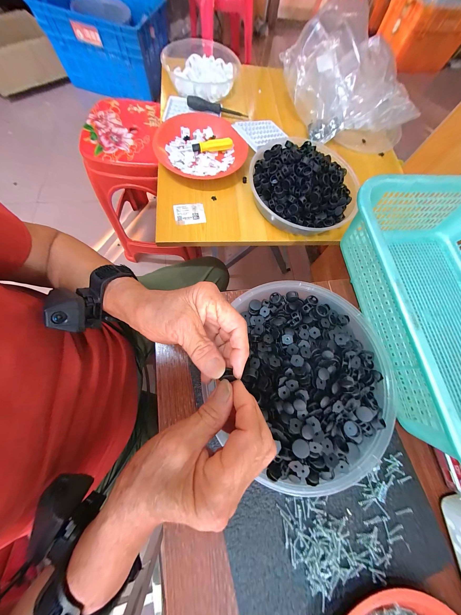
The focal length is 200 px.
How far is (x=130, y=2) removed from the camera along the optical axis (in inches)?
38.16

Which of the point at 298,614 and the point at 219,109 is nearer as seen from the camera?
the point at 298,614

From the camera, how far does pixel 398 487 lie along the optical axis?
0.789ft

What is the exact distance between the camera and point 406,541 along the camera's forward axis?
22.6cm

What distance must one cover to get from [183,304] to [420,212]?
0.440 metres

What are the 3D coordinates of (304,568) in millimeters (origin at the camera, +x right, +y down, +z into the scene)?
(79, 280, 210)

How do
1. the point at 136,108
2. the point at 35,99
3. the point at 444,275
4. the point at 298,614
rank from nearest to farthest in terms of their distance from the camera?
the point at 298,614
the point at 444,275
the point at 136,108
the point at 35,99

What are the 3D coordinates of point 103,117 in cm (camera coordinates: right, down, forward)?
(-34.2, -51.3, 52.7)

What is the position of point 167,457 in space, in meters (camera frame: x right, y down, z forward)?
(-0.041, 0.098, 0.127)

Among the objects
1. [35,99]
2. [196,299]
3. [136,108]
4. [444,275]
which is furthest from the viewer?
[35,99]

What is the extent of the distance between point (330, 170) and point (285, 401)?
1.369 feet

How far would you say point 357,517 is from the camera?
0.754ft

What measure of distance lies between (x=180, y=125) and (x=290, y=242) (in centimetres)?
35.5

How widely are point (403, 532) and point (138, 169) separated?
80.7 centimetres

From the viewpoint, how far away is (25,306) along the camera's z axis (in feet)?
0.649

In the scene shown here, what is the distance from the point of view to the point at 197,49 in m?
0.510

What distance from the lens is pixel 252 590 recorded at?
0.665 feet

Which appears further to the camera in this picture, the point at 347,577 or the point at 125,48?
the point at 125,48

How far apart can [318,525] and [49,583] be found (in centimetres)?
24.8

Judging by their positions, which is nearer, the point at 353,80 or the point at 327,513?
the point at 327,513

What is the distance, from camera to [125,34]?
0.867 metres

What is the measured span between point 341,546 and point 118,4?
6.627 ft

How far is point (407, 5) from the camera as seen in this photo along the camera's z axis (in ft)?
4.711
